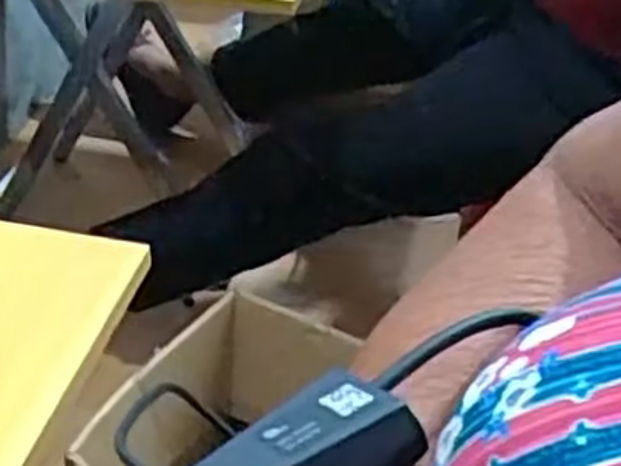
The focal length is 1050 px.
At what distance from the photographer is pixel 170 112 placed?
170.2cm

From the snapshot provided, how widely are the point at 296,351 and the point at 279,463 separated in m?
0.76

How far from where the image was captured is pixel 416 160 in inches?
45.62

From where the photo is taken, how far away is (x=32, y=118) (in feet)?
5.66

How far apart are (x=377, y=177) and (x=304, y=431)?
3.001 ft

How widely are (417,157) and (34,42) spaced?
2.397 ft

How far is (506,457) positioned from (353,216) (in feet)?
3.24

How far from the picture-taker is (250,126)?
1.63 meters

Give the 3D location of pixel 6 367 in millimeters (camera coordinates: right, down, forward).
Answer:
(-163, 72, 550)

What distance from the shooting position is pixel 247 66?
152.8 centimetres

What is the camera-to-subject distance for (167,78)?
165.1 cm

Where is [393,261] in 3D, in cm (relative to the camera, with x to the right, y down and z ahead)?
(11.3, 3.8, 148.8)

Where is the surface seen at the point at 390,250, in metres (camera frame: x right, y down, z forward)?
(0.108, 0.023, 1.476)

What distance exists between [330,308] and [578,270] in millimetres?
1053

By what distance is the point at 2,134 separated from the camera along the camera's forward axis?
1673 mm

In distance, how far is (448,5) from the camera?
138.9 centimetres

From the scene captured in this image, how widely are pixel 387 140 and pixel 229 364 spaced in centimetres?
31.2

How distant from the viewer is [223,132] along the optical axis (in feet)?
5.42
